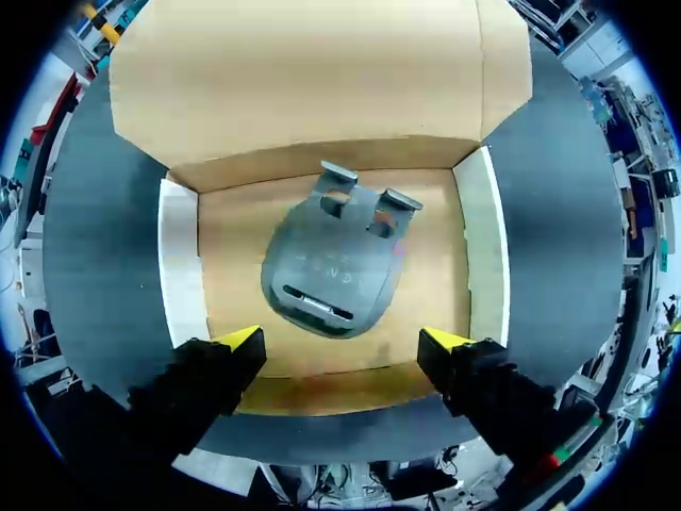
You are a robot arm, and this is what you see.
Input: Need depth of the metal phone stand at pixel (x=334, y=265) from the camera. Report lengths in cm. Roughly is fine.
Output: 12 centimetres
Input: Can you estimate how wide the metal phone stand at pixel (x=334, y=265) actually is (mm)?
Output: 78 millimetres
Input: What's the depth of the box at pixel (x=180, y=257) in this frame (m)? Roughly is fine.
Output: 0.11 metres
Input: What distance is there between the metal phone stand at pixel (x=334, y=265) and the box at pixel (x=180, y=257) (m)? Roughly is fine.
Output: 0.10 metres
